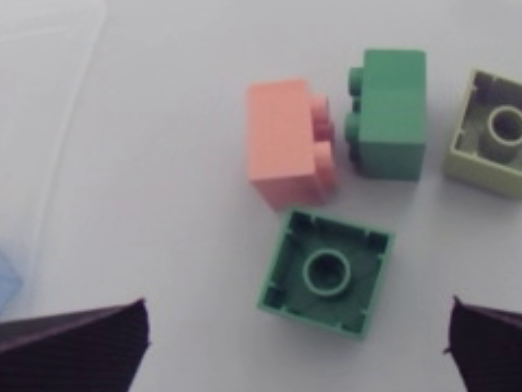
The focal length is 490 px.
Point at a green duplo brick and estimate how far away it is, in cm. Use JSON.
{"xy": [388, 83], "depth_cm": 14.1}
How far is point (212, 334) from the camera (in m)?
0.157
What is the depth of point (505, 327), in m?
0.081
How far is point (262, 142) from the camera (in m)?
0.142
